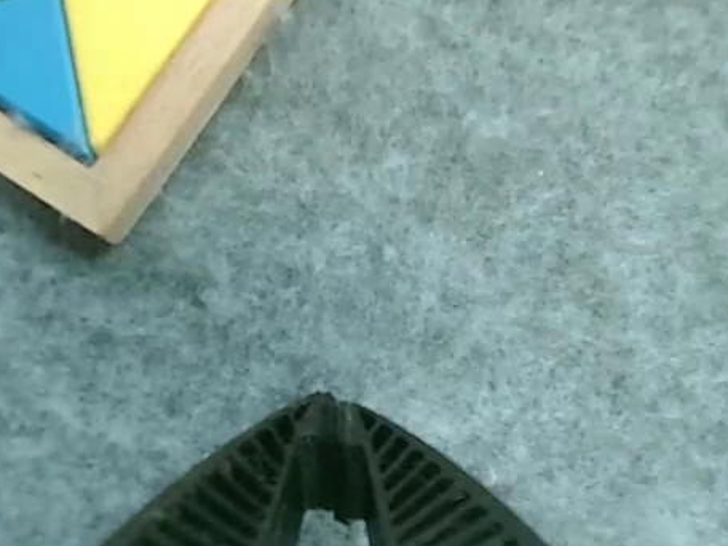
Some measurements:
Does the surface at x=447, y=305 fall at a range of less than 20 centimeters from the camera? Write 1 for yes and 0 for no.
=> 1
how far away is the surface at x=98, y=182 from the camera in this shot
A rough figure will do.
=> approximately 13 centimeters
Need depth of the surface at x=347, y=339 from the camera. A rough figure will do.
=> approximately 14 centimeters
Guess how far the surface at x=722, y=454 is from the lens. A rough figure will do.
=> approximately 14 centimeters
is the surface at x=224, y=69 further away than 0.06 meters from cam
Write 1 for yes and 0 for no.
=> 1
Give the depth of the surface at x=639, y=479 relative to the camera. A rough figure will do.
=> approximately 13 centimeters
